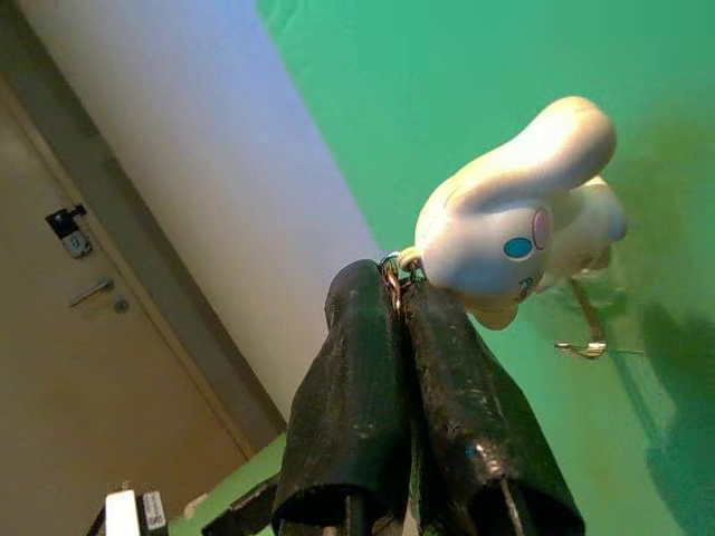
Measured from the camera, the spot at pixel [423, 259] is 9.1 centimeters away.
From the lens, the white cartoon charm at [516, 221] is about 8.6 centimeters away.
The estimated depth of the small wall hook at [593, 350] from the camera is 12.7 centimeters.
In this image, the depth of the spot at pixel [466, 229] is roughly 8.7 centimeters.
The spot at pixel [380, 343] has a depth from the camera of 6.7 centimeters.
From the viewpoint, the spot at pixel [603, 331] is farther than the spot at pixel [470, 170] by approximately 3.3 centimeters.
